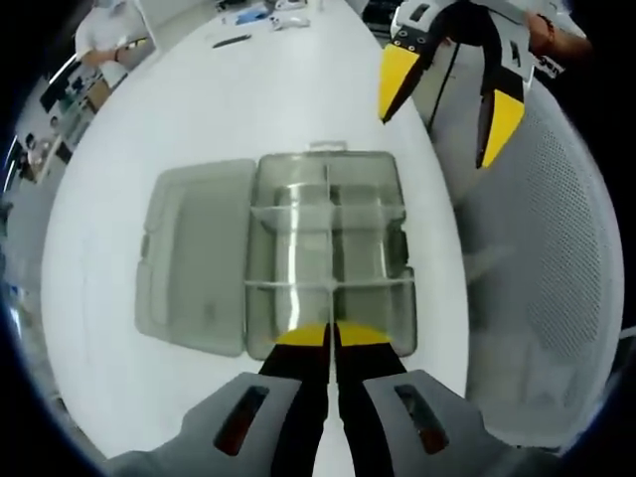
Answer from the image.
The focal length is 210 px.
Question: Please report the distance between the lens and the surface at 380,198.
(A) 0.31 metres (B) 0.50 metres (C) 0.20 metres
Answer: C

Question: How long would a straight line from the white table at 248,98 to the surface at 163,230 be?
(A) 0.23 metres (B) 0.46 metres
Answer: A

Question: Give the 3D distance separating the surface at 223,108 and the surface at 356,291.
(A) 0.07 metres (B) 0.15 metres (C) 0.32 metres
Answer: C

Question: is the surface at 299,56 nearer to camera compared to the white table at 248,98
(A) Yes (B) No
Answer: B

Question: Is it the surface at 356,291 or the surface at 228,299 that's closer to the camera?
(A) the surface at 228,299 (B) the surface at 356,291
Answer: A

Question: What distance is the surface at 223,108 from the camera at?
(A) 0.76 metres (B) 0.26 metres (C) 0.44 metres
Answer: B

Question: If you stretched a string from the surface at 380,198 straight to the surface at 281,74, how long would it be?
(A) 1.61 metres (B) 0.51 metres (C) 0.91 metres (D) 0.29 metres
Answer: D

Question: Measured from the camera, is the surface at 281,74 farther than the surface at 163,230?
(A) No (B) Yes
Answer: B

